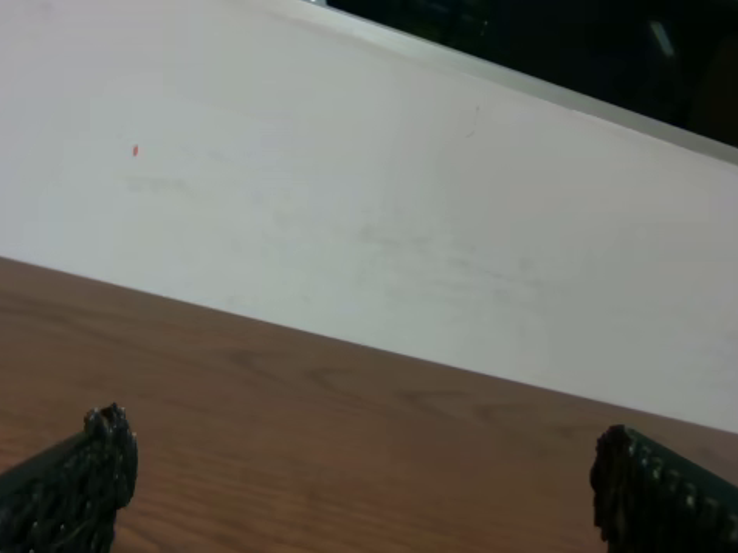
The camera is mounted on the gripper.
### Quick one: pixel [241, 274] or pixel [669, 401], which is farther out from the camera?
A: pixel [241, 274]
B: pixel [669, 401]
B

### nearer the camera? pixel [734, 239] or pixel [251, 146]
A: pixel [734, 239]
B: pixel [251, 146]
B

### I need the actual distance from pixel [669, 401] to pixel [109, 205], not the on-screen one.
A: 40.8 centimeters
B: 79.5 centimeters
B

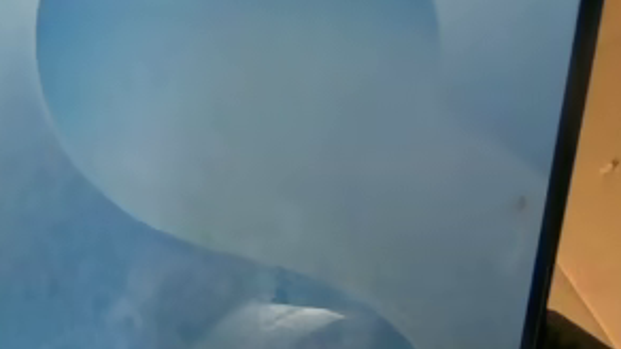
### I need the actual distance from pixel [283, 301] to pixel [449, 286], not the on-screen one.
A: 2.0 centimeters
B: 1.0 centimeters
A

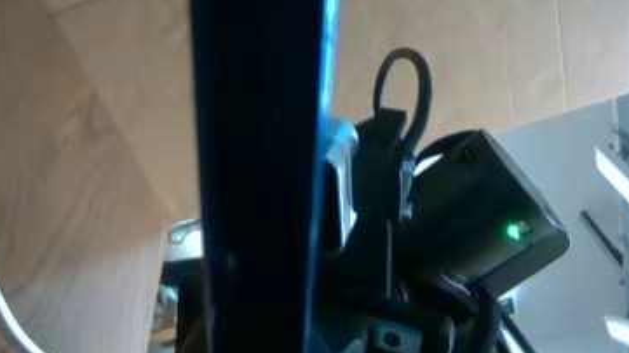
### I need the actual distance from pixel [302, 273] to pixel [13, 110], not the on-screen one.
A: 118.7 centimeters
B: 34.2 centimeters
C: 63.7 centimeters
C

